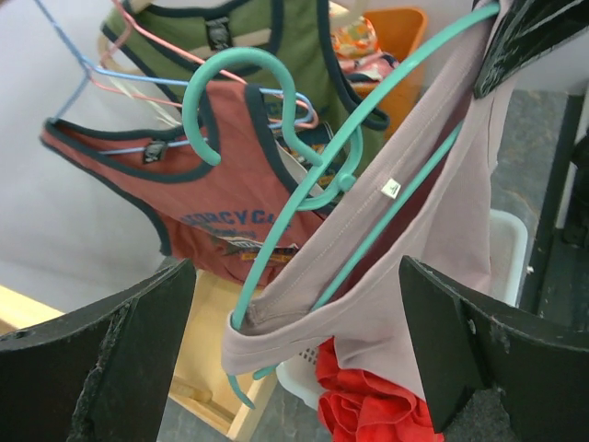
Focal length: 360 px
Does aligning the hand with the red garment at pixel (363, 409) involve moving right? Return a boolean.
True
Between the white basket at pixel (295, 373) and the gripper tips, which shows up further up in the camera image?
The gripper tips.
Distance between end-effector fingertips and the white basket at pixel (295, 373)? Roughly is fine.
About 403 millimetres.
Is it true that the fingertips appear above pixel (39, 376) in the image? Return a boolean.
True.
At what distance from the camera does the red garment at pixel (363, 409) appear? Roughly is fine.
About 400 millimetres.
